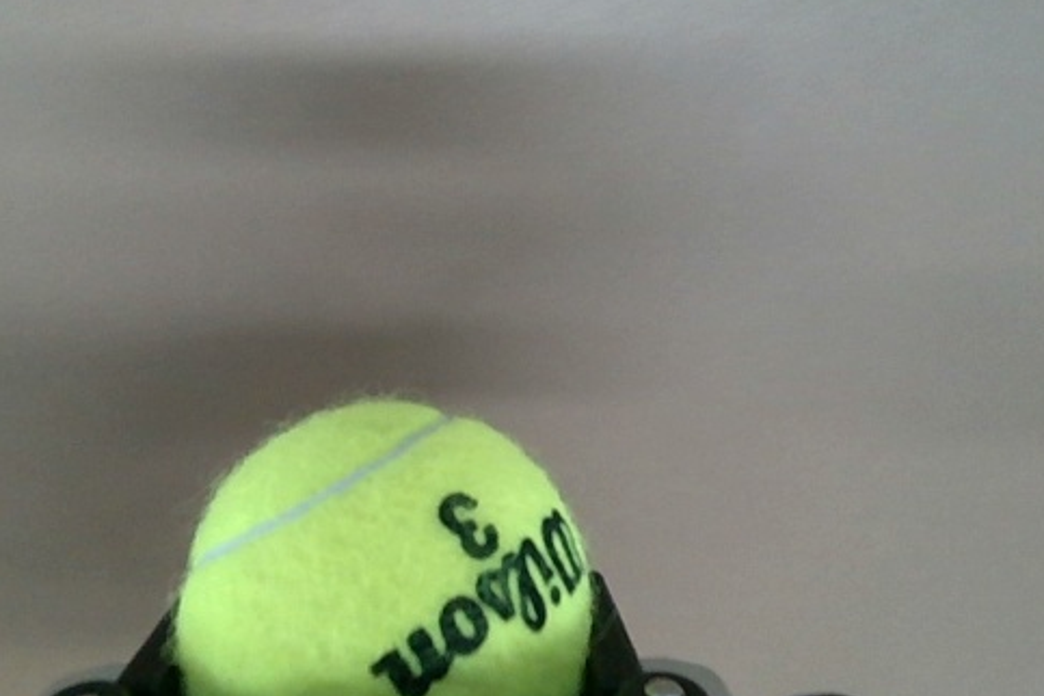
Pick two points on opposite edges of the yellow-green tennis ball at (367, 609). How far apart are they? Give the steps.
Physical size ≈ 6.7 cm
Endpoints: (178, 609), (591, 609)
Size in the image = 591 - 178 = 413 px
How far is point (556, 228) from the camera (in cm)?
30.5
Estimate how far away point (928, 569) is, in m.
0.347
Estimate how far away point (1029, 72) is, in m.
0.278
